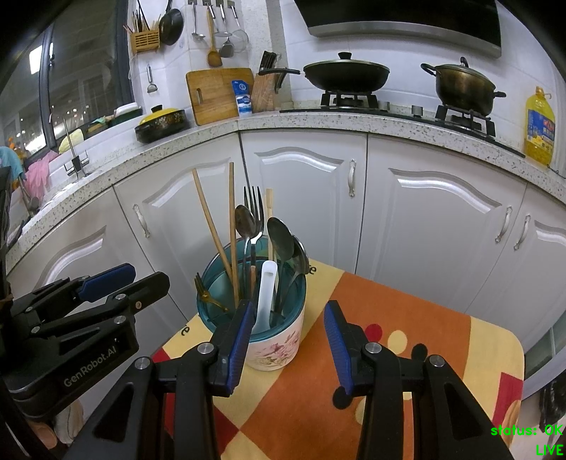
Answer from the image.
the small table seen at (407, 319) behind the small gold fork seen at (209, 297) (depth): 2.6 inches
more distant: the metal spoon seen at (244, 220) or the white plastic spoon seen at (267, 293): the metal spoon
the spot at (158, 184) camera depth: 20.5 inches
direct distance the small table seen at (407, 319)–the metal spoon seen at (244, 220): 11.3 inches
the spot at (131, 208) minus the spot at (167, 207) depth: -3.9 inches
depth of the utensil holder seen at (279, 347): 8.4 inches
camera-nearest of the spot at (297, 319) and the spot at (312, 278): the spot at (297, 319)
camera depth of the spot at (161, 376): 2.6 inches
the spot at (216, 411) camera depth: 8.7 inches
